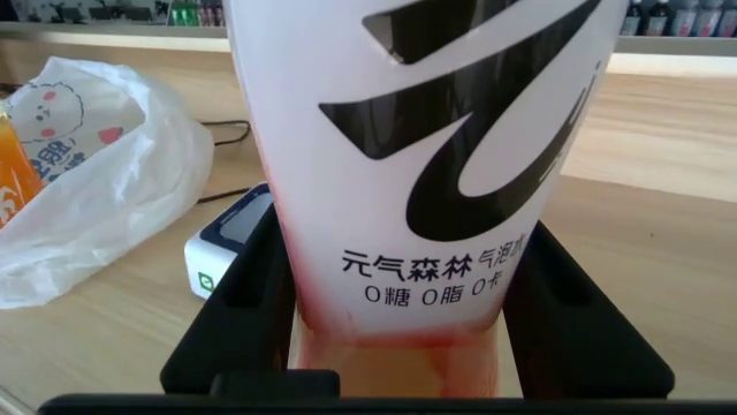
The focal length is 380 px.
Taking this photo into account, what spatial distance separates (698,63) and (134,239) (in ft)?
1.71

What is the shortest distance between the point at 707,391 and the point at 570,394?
0.29m

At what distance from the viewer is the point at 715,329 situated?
1.004 ft

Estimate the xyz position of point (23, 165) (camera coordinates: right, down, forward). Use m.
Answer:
(-0.354, -0.044, 0.382)

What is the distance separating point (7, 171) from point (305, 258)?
452 millimetres

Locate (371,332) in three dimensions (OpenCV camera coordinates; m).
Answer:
(0.001, 0.027, 0.082)

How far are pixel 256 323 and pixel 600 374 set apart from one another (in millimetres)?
63

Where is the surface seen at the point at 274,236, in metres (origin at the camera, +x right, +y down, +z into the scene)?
(-0.024, 0.008, 0.098)

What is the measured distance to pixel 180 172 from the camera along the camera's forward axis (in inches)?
15.70

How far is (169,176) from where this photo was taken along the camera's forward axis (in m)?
0.39

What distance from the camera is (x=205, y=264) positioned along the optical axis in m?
0.31

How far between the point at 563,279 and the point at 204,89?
0.79 meters

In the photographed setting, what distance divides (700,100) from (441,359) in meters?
0.51

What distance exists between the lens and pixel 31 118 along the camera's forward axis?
43.7 cm

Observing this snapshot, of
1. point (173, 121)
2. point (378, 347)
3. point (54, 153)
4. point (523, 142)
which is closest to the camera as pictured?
point (523, 142)

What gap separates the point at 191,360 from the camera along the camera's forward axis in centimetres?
6.6

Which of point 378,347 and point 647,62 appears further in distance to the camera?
point 647,62

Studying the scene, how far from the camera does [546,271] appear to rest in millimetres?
88

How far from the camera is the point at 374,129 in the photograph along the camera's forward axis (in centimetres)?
5.3

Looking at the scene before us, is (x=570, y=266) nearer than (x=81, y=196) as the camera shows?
Yes

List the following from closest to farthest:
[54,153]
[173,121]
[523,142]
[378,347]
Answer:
1. [523,142]
2. [378,347]
3. [173,121]
4. [54,153]

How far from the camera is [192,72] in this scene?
0.72 metres

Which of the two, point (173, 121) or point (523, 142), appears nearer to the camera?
point (523, 142)
